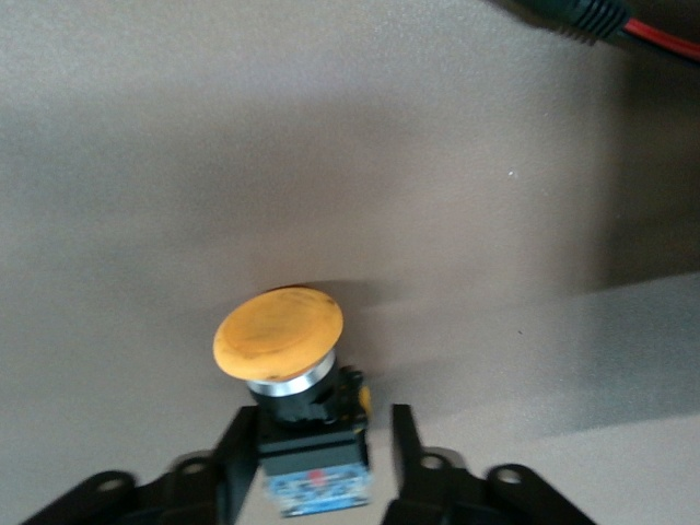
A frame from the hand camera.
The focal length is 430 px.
### How wide does the hand have to open to take the yellow button at (x=280, y=333)? (Unit: centimetres)
I'd say 3.7 cm.

### Give me the depth of the yellow button at (x=280, y=333). (Unit: centimetres)
Roughly 12.4 cm from the viewpoint.

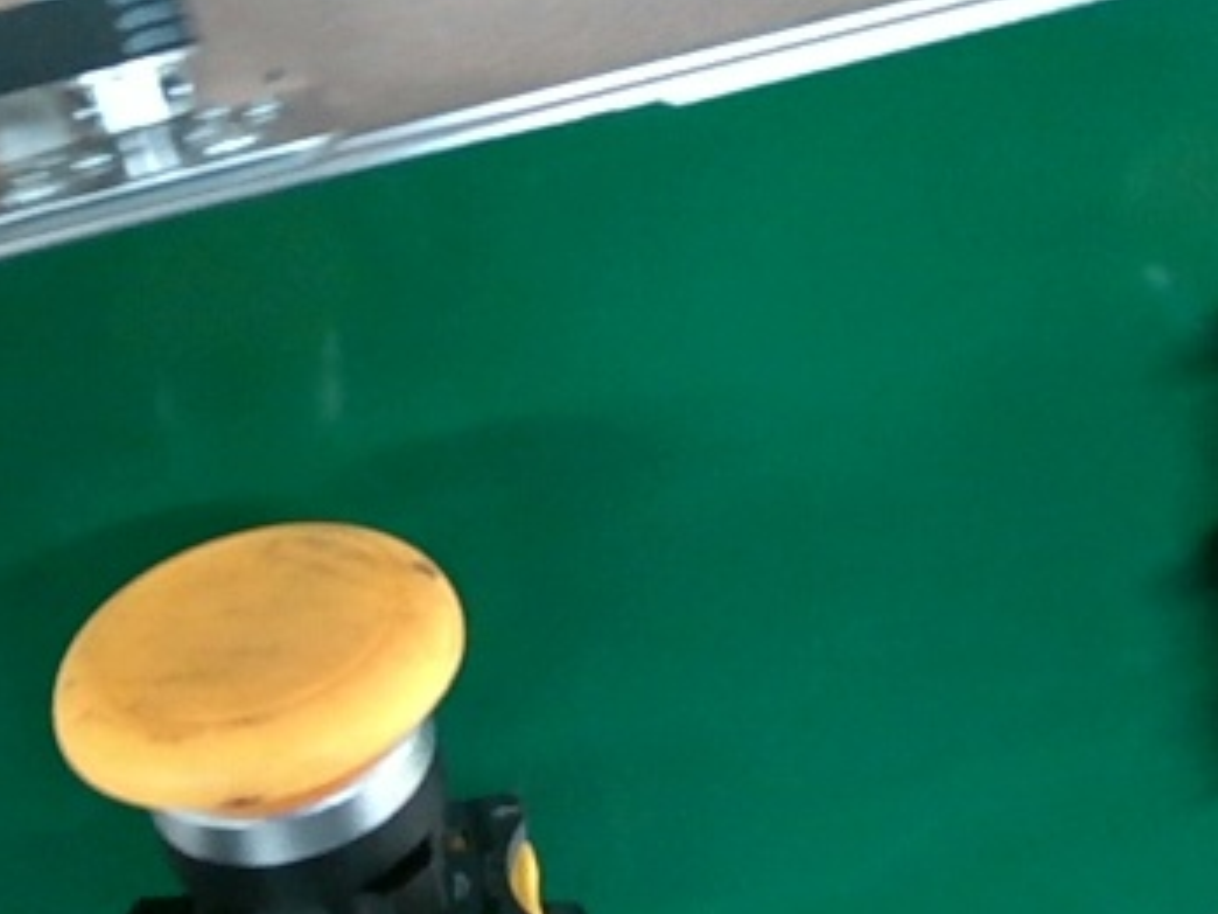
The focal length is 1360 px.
### Give me the depth of the yellow button at (x=243, y=677). (Unit: centimetres)
Roughly 12.9 cm from the viewpoint.

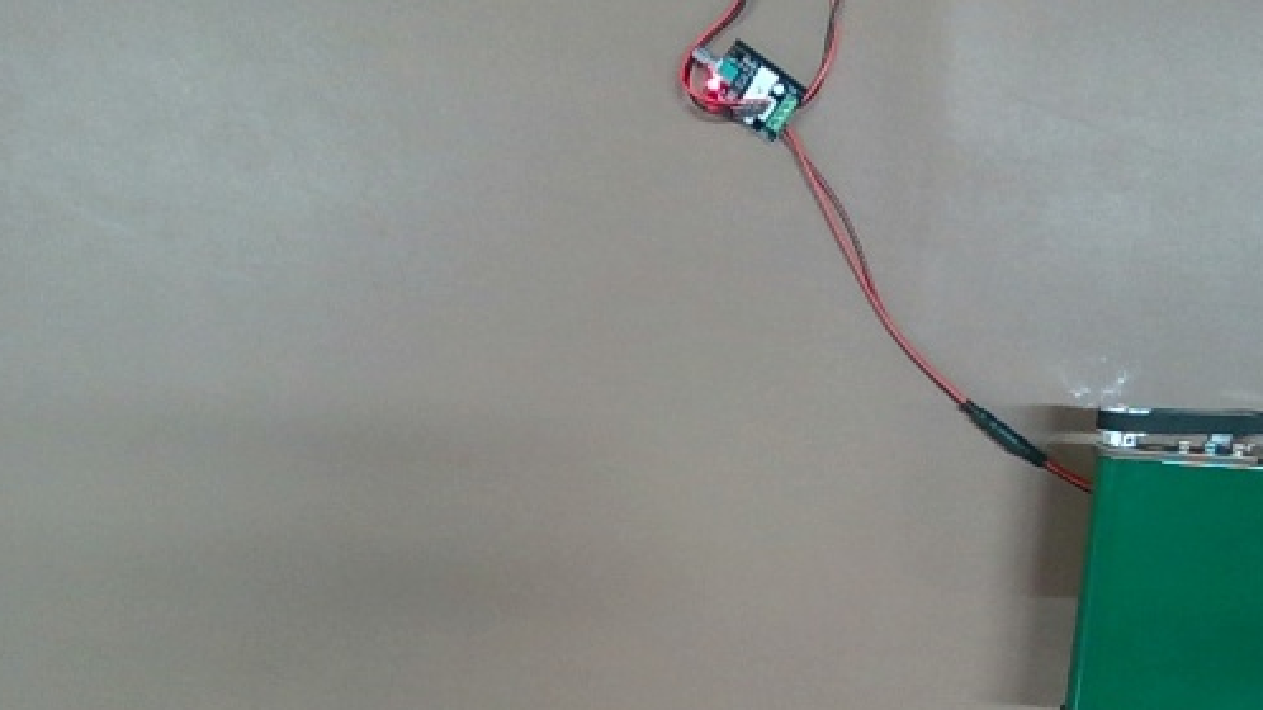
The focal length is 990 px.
### Give me the depth of the small circuit board at (x=767, y=95). (Unit: centimetres)
Roughly 54.7 cm from the viewpoint.

